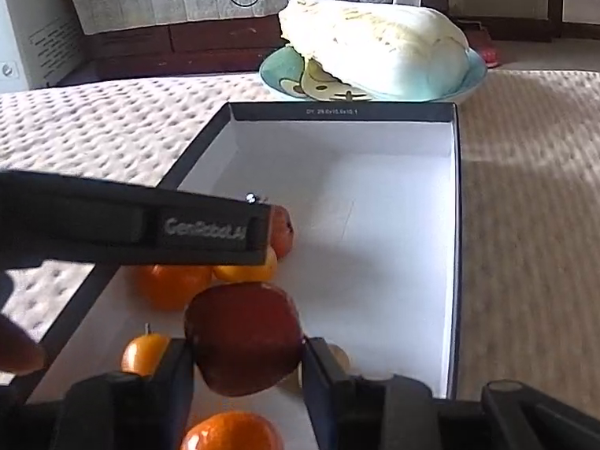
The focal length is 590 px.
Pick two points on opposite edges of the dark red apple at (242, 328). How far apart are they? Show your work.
True size ≈ 2.7 cm
Opposite edges: (227, 284), (263, 390)
Size in pixels = √((263 − 227)² + (390 − 284)²) = 112 px
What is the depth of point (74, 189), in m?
0.131
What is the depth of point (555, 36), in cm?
197.0
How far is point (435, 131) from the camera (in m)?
0.402
